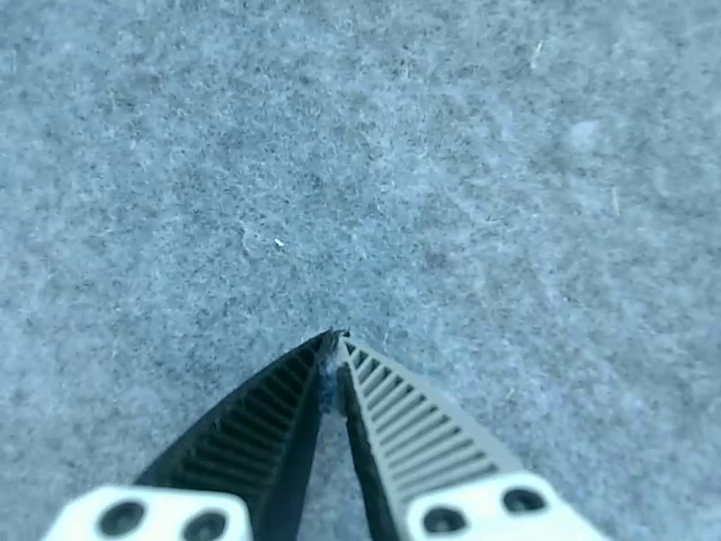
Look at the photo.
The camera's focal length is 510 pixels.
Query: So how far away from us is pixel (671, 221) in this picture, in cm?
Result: Looks like 12.2 cm.
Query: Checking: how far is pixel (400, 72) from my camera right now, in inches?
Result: Maybe 5.2 in.
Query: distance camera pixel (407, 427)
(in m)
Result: Pixel (407, 427) sits about 0.093 m away.
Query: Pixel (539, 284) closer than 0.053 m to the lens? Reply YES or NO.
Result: NO
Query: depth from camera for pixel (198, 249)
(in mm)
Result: It's roughly 140 mm from the lens.
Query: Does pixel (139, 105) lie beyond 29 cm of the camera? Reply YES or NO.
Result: NO
